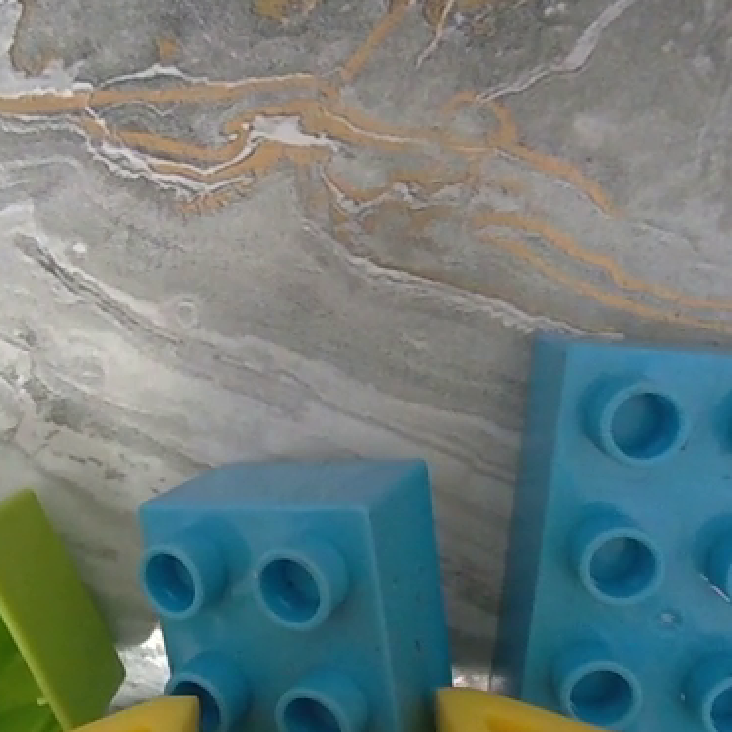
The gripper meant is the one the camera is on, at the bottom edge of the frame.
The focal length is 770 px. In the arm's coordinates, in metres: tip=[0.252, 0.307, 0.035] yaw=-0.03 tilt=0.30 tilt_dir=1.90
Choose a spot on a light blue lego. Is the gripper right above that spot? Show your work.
Light blue lego: at (306, 636)
Going straight down, the gripper lands at: (317, 730)
Gap right in the image ≈ 0.000 m
Gap up in the image ≈ 0.015 m
Image right, in the arm's axes = (cos(yaw), sin(yaw)) = (cos(-0.03), sin(-0.03)) = (1.000, -0.030)
Image up, in the arm's axes = (-sin(yaw), cos(yaw)) = (0.030, 1.000)
Move = gap right * image right + gap up * image up = 0.000 * (1.000, -0.030) + 0.015 * (0.030, 1.000) = (0.000, 0.015) m
Target = tip + move = (0.252, 0.307) + (0.000, 0.015) = (0.252, 0.322) m
Distance to move = sqrt(0.000^2 + 0.015^2) = 0.015 m
Lined up (within 0.02 m)? 0.015 < 0.02, so yes
